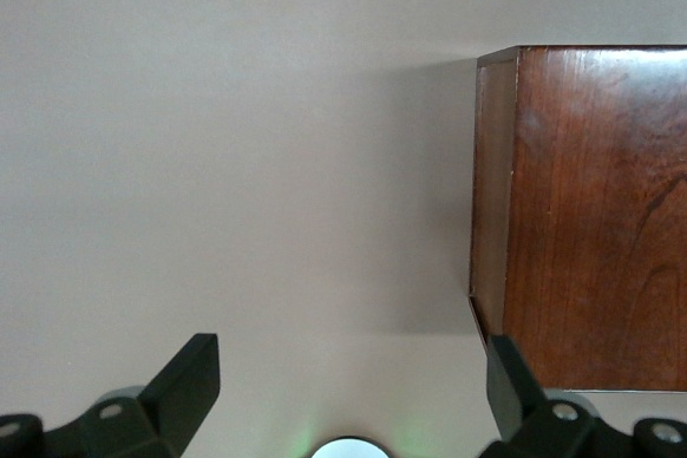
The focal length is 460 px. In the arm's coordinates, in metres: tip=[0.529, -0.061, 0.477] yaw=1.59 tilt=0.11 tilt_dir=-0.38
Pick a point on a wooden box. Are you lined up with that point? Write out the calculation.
Wooden box: at (614, 217)
Spot straight below the gripper: (388, 167)
Gap right in the image ≈ 0.218 m
Gap up in the image ≈ -0.022 m
Image right, in the arm's axes = (cos(yaw), sin(yaw)) = (cos(1.59), sin(1.59)) = (-0.019, 1.000)
Image up, in the arm's axes = (-sin(yaw), cos(yaw)) = (-1.000, -0.019)
Move = gap right × image right + gap up × image up = 0.218 × (-0.019, 1.000) + (-0.022) × (-1.000, -0.019) = (0.018, 0.218) m
Target = tip + move = (0.529, -0.061) + (0.018, 0.218) = (0.547, 0.157) m
Distance to move = √(0.018² + 0.218²) = 0.219 m
Lined up (within 0.02 m)? 0.219 ≥ 0.02, so no
